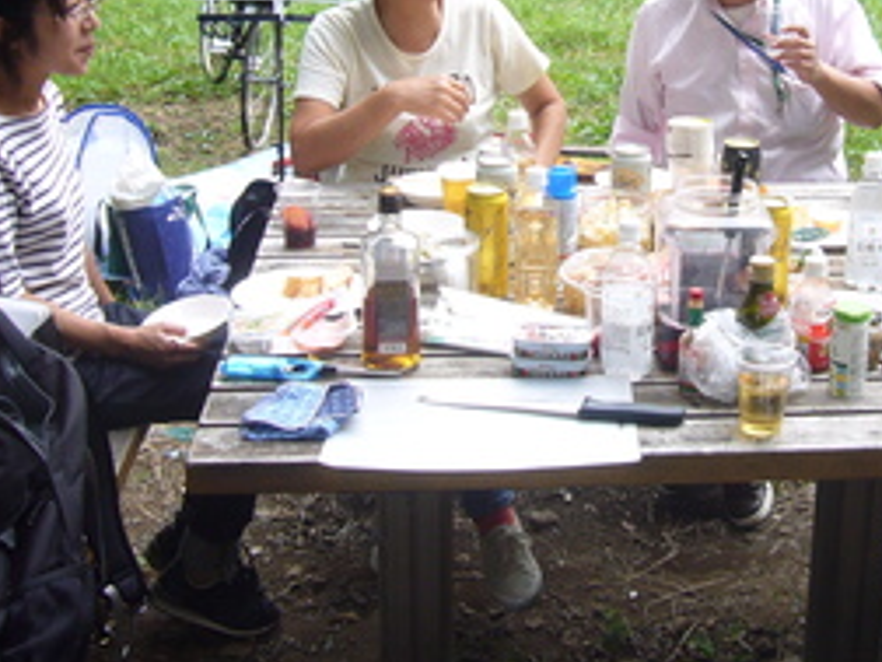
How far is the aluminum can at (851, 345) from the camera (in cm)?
232.0
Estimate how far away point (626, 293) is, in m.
2.352
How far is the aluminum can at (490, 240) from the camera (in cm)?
275.4
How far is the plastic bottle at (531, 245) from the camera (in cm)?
278.7
